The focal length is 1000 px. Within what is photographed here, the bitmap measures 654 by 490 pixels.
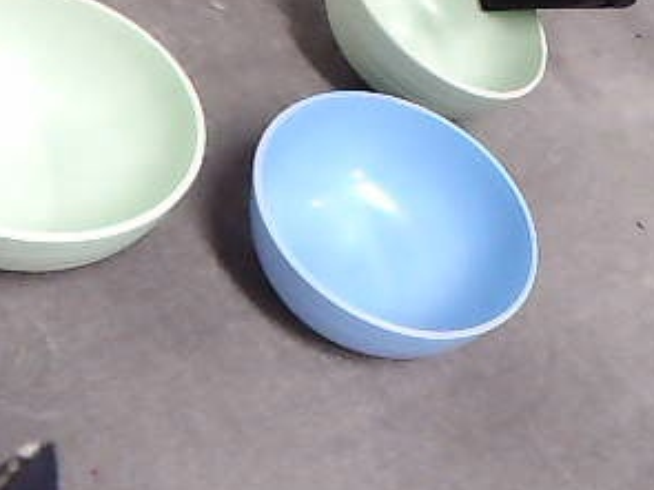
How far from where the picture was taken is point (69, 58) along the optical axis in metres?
0.459

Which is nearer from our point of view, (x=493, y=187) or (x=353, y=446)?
(x=353, y=446)

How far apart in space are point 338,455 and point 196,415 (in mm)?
62

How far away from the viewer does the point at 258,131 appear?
1.720 ft

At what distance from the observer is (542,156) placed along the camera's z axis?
1.945 ft

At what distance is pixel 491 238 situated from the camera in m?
0.482

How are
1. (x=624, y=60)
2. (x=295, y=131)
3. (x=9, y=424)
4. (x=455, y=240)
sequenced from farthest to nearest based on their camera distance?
(x=624, y=60), (x=455, y=240), (x=295, y=131), (x=9, y=424)

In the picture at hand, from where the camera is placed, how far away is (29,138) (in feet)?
1.492

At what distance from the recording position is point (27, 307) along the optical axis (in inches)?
16.41

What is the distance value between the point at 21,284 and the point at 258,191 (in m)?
0.103

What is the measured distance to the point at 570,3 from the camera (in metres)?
0.566

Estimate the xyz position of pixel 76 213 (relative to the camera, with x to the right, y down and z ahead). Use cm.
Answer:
(-10.6, -1.3, 43.8)

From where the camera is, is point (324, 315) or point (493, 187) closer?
point (324, 315)

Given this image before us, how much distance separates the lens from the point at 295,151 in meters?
0.465

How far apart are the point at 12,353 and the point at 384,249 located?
180 millimetres

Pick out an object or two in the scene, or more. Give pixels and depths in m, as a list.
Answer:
- blue bowl (395, 225): 0.499 m

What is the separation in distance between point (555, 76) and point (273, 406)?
1.080 feet

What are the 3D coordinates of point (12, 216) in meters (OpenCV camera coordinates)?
(-0.130, -0.012, 0.431)
